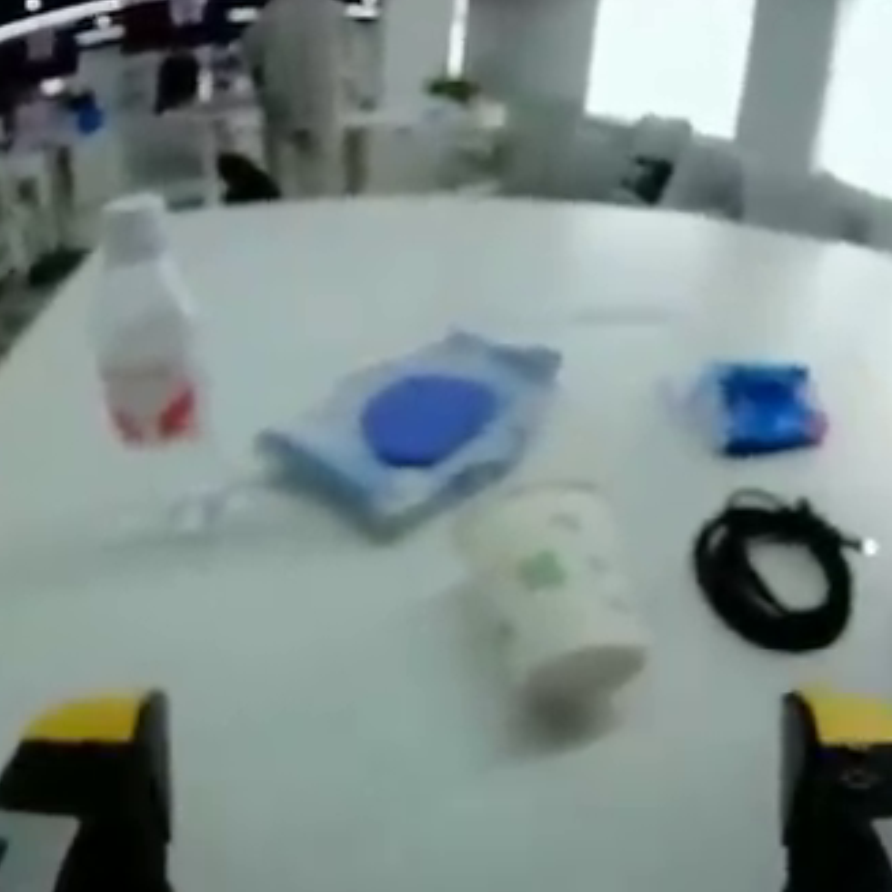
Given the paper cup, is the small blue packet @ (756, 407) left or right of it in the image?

Right.

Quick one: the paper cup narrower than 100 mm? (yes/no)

Yes.

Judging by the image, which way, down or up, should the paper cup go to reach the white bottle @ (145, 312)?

Up.

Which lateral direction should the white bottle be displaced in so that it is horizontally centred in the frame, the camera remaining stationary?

Right.

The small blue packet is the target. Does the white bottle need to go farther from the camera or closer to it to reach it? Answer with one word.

Farther.

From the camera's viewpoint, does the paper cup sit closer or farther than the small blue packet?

Closer.

